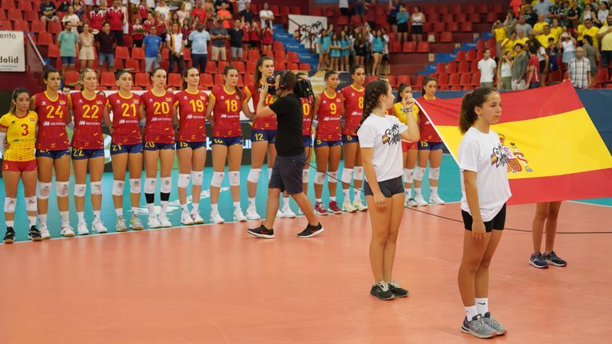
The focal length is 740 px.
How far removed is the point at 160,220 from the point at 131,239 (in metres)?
1.02

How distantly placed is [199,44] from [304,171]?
12.2 metres

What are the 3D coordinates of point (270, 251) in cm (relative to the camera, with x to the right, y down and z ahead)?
(-43, 96, 902)

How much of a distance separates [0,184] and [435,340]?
1246 centimetres

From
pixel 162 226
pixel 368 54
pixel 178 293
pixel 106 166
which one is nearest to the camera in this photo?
pixel 178 293

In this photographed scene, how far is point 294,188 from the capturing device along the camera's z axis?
9.47 m

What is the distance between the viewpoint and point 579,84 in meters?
20.1

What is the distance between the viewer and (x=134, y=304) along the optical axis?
22.0 feet

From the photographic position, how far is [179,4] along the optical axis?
86.8ft

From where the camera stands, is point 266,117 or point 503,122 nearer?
point 503,122

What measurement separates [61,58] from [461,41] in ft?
52.0

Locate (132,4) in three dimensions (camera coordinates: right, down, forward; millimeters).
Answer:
(-5794, -5598, 24785)

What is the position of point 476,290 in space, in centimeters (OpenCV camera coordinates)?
(134, 93, 580)

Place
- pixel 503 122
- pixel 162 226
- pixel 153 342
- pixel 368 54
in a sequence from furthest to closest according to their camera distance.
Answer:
pixel 368 54 → pixel 162 226 → pixel 503 122 → pixel 153 342

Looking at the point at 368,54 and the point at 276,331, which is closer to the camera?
the point at 276,331

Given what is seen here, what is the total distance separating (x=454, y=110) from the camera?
31.9 feet

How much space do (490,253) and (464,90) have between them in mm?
19305

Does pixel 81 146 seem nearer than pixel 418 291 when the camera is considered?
No

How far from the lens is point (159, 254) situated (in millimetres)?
8836

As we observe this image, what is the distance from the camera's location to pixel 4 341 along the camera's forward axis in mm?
5724

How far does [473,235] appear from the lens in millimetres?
5563

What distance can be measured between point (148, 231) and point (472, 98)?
5977mm

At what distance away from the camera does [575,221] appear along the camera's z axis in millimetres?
11025
